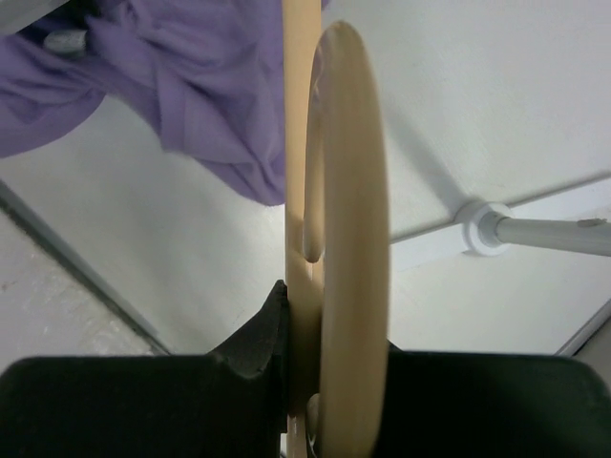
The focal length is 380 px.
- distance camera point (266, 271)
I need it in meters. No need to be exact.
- About 0.36 meters from the camera.
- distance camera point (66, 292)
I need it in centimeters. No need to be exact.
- Maybe 32 centimeters.
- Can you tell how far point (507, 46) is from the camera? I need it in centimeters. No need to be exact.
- It's 38 centimeters away.
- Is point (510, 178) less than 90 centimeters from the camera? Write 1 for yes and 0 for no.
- 1
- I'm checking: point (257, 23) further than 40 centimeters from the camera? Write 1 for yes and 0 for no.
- 0
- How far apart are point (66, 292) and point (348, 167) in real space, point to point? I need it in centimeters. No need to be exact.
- It comes to 35 centimeters.
